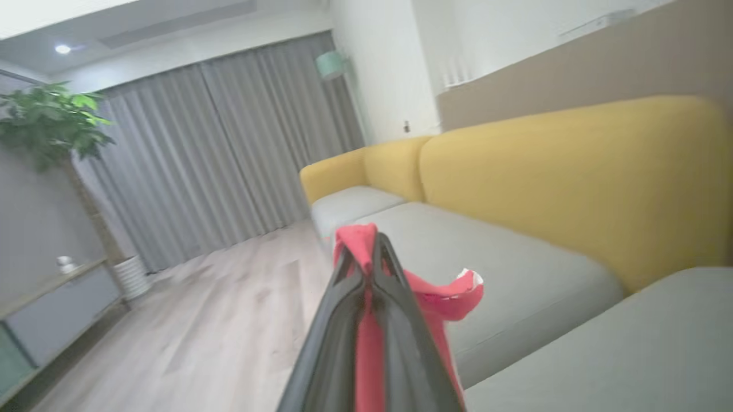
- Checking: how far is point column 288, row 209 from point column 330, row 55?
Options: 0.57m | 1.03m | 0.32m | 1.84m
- 1.84m
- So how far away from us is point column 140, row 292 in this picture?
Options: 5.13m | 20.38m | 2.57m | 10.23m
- 2.57m
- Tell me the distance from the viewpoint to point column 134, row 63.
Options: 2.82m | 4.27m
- 2.82m
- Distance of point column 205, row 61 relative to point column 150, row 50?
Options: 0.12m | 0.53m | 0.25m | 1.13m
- 0.53m
